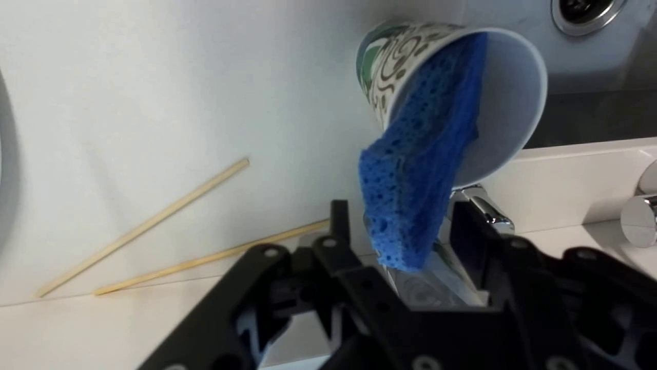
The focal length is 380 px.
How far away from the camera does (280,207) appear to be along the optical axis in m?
0.34

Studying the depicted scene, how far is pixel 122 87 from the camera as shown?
25.4cm

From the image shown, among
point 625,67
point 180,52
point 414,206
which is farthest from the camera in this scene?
point 625,67

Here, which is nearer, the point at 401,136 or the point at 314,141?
the point at 401,136

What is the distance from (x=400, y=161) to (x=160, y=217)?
0.812 ft

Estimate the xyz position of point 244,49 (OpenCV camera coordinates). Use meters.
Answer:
(-0.060, -0.094, 0.257)

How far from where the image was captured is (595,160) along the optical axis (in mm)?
390

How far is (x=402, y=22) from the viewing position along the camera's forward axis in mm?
251

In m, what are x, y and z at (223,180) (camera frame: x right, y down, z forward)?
(-0.088, -0.005, 0.308)

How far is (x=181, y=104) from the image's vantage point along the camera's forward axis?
268 mm

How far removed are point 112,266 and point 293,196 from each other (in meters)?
0.17

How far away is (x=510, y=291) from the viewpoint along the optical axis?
0.10 meters

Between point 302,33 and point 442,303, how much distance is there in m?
0.21

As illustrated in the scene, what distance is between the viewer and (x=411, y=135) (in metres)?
0.15

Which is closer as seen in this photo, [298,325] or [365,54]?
[365,54]

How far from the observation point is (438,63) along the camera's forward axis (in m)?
0.17

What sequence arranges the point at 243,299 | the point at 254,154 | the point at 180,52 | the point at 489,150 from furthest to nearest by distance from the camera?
the point at 254,154, the point at 180,52, the point at 489,150, the point at 243,299

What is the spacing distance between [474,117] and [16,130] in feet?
0.97

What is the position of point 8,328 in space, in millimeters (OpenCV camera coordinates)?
(-266, 117, 311)

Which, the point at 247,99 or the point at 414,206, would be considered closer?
the point at 414,206

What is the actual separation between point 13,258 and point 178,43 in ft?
0.74

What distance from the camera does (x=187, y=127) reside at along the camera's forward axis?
0.912 feet

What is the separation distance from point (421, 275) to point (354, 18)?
0.19m
